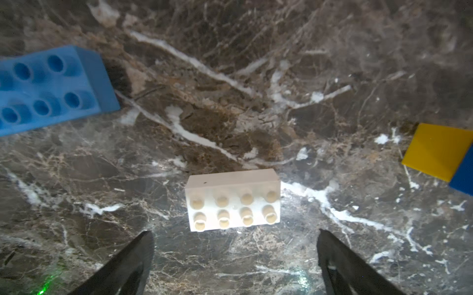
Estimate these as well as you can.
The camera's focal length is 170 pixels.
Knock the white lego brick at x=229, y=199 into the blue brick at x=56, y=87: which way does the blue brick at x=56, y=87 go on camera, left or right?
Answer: left
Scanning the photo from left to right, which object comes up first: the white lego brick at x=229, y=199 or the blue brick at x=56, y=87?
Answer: the blue brick
